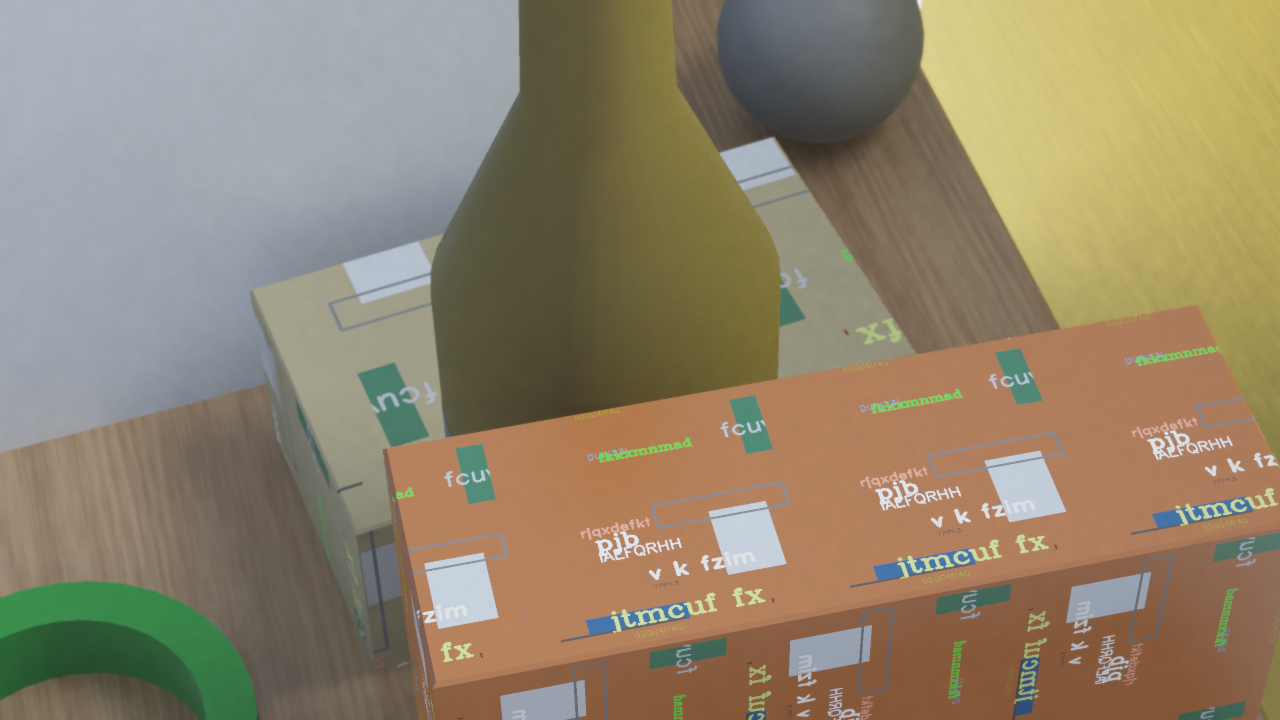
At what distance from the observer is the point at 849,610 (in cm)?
49.5

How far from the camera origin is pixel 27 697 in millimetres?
741

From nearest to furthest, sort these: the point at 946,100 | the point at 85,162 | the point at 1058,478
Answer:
the point at 1058,478
the point at 85,162
the point at 946,100

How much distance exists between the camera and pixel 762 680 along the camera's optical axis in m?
0.505

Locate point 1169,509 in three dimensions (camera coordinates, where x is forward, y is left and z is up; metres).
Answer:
(0.509, -0.099, -0.028)

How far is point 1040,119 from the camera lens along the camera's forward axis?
1432 millimetres

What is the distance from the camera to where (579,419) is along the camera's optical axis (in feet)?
1.728

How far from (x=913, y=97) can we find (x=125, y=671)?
1.082 ft

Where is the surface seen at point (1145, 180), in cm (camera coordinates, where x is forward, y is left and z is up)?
(130.3, -24.3, 8.6)

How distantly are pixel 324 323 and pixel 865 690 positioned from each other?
0.278 meters

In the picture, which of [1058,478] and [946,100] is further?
[946,100]

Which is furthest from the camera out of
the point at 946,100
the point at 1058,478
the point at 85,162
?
the point at 946,100

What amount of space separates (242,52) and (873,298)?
0.185m

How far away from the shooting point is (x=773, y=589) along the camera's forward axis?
497 millimetres

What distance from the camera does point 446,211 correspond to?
2.603 feet

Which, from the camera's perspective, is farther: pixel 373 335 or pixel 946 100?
pixel 946 100

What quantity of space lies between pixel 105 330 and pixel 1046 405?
345mm

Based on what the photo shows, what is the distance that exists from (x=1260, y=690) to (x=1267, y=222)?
657 millimetres

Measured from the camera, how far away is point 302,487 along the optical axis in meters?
0.779

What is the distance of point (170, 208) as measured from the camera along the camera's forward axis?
0.757 metres

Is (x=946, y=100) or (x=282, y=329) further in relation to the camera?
(x=946, y=100)

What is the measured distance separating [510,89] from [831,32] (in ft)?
0.398

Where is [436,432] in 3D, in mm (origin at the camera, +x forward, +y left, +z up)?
(722, 54, -19)
